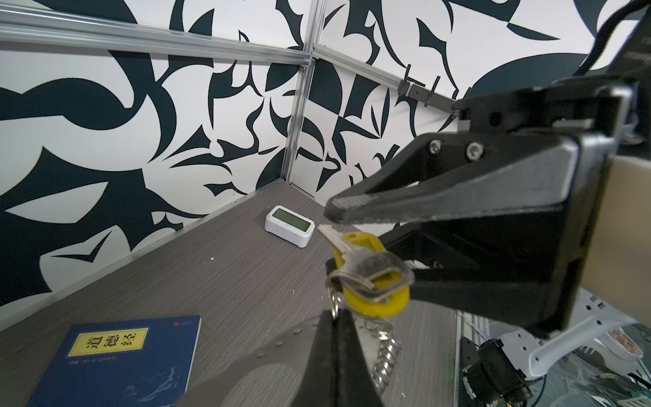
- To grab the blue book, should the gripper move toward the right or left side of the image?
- left
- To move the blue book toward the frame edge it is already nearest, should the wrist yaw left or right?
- right
